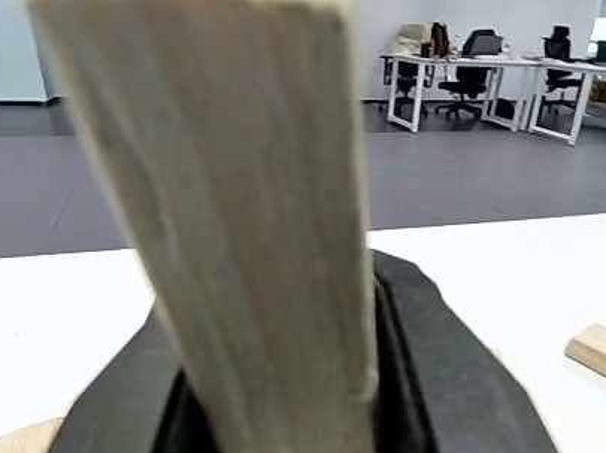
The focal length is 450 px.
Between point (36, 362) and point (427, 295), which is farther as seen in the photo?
point (36, 362)

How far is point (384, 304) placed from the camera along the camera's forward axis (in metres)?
0.069

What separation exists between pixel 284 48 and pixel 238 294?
0.028m

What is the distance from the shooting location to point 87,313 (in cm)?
36.5

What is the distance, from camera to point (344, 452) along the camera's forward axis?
6.3cm

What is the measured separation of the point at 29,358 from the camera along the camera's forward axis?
12.45 inches

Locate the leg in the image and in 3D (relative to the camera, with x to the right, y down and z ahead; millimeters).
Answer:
[250, 252], at (-6, 3, 53)

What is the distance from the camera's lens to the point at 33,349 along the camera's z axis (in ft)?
1.066

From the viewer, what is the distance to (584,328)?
0.376 metres

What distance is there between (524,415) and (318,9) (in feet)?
0.166

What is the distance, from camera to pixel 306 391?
0.194ft

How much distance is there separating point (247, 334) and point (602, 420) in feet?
1.043

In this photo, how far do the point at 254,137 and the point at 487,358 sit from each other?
41 millimetres

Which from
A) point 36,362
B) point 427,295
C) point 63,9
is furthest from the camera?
point 36,362

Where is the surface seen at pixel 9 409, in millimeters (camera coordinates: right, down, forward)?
(-173, 109, 273)

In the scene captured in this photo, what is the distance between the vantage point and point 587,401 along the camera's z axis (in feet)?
0.956

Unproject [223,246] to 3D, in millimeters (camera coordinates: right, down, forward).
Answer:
(-9, 2, 53)
